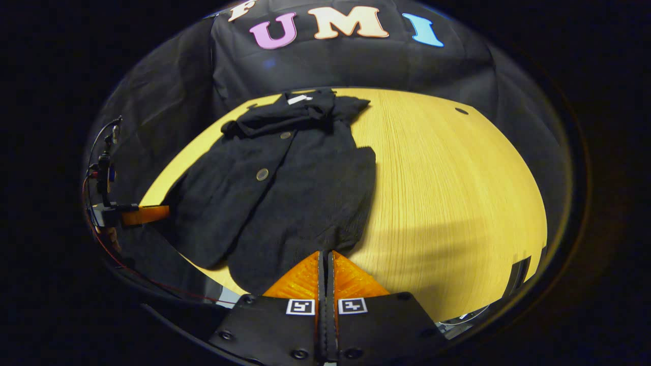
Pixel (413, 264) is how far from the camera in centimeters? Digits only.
13.8
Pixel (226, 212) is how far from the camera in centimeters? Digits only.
20.1
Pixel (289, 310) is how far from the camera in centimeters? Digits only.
6.2
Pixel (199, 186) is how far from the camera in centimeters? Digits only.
24.3
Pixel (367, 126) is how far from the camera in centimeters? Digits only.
31.9
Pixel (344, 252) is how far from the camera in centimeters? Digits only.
15.8
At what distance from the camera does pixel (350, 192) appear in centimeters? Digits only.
19.1
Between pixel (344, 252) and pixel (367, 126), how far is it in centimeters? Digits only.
29.4
